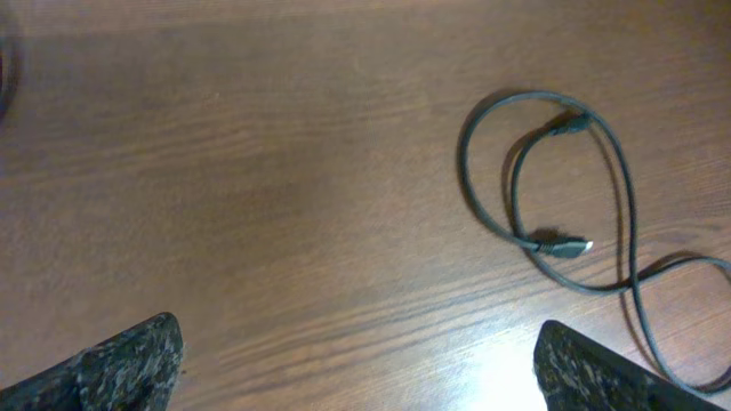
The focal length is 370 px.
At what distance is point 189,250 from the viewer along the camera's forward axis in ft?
0.813

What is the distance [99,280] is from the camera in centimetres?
23.1

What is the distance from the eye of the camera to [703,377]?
0.337m

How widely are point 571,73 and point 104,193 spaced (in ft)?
1.355

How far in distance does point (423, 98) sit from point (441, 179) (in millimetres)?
72

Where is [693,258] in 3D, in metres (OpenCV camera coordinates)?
(0.311, 0.050, 0.348)

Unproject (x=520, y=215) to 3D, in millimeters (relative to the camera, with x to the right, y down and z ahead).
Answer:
(132, 8, 318)

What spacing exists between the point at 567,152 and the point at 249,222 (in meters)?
0.288

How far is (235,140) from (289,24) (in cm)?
10.7

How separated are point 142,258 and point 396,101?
0.221 m

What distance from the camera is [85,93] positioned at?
0.817 feet

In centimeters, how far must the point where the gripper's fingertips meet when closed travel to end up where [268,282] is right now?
17.6

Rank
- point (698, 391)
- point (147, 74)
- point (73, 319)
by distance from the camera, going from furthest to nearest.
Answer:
point (698, 391)
point (147, 74)
point (73, 319)

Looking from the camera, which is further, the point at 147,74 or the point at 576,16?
the point at 576,16

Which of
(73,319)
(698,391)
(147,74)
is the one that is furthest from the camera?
(698,391)

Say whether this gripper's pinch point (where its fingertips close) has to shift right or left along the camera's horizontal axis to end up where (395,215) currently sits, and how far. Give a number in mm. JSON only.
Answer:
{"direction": "right", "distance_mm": 24}

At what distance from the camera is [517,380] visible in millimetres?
290

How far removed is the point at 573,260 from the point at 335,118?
9.43 inches

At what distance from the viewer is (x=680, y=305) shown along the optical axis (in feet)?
1.132

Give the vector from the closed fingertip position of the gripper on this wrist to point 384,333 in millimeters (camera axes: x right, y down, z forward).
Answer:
(14, 60, 175)

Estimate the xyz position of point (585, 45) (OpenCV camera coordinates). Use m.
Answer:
(0.224, -0.165, 0.376)

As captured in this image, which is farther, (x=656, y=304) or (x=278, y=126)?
(x=656, y=304)

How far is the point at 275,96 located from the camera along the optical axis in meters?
0.283

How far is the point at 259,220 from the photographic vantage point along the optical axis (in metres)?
0.263

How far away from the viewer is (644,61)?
39.4 cm

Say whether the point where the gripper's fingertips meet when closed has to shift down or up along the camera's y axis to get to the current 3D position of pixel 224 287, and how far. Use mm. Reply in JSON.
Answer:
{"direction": "down", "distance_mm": 21}
